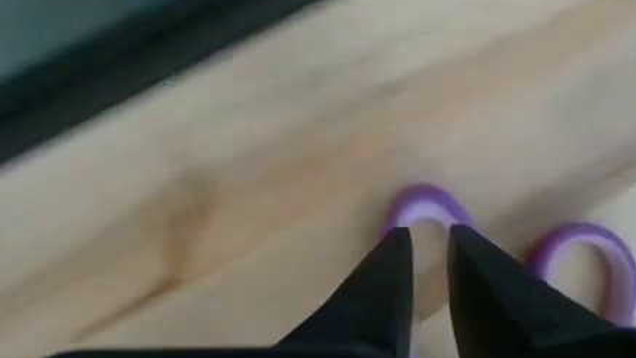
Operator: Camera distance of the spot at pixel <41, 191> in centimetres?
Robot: 13.4 cm.
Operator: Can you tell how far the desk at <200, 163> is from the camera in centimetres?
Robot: 13.4 cm.
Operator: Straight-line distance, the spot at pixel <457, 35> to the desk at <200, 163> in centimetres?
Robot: 8.3 cm.
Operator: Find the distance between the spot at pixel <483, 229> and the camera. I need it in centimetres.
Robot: 13.4 cm.
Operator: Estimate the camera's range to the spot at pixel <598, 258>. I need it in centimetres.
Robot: 13.3 cm.
